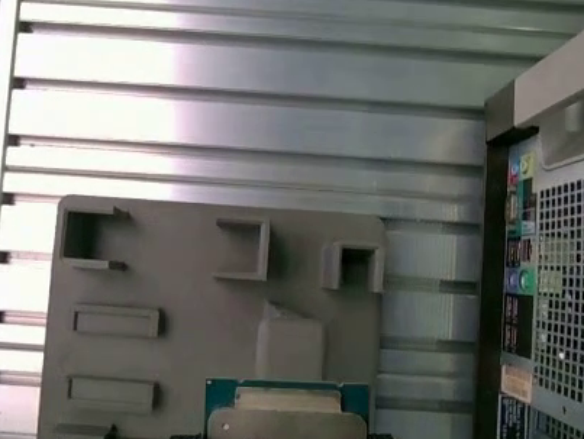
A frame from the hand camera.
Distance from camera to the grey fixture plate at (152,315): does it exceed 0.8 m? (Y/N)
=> N.
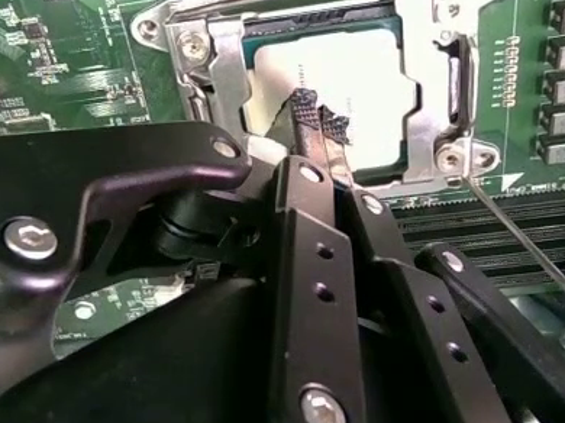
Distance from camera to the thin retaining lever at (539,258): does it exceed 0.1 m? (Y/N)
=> Y.
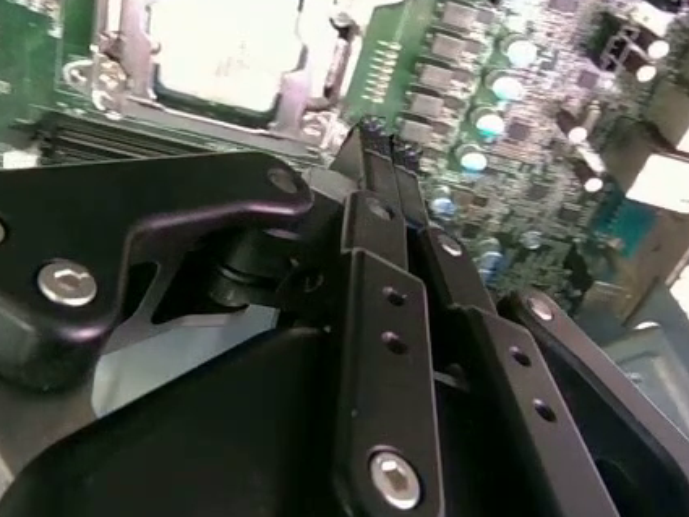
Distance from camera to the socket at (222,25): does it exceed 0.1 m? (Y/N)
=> Y.
